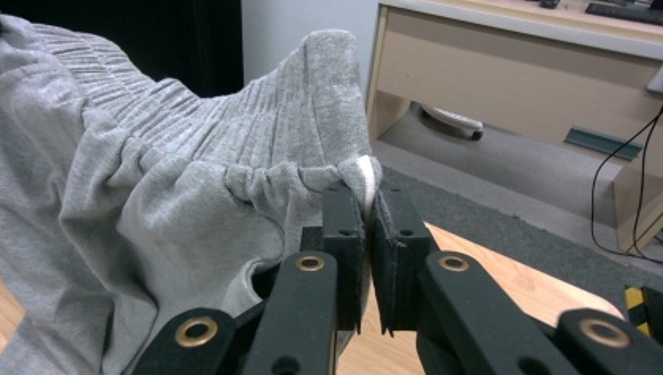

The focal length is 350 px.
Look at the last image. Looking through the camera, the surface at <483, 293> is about 6.0 centimetres away.
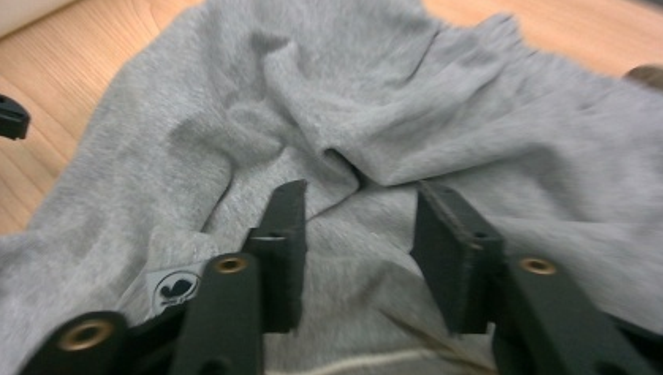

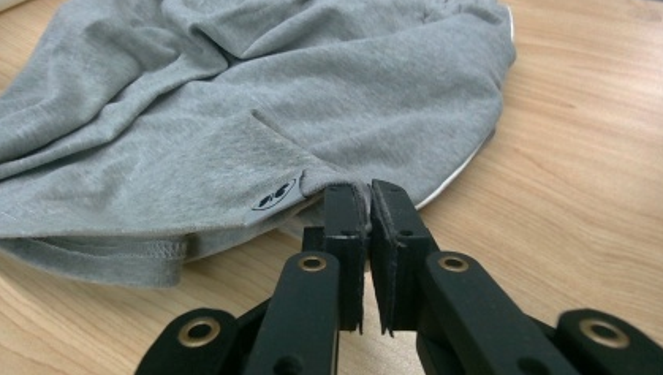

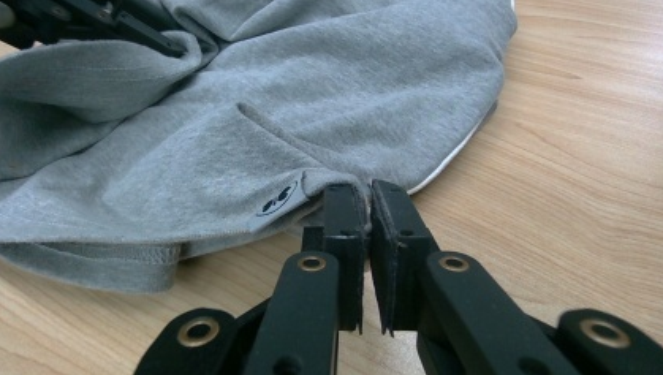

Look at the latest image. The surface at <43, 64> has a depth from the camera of 17.1 centimetres.
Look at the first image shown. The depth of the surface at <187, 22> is 142.5 centimetres.
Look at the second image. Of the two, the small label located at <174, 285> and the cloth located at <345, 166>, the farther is the cloth.
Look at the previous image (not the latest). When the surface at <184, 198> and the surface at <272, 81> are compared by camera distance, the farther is the surface at <272, 81>.
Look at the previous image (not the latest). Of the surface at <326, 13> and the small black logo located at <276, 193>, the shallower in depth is the small black logo located at <276, 193>.
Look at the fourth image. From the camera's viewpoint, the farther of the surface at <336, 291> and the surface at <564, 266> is the surface at <564, 266>.
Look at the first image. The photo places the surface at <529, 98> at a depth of 123.8 centimetres.
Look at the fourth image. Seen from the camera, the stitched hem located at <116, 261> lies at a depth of 14.2 centimetres.
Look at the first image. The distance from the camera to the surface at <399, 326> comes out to 8.1 centimetres.
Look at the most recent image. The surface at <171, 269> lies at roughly 14.3 centimetres from the camera.
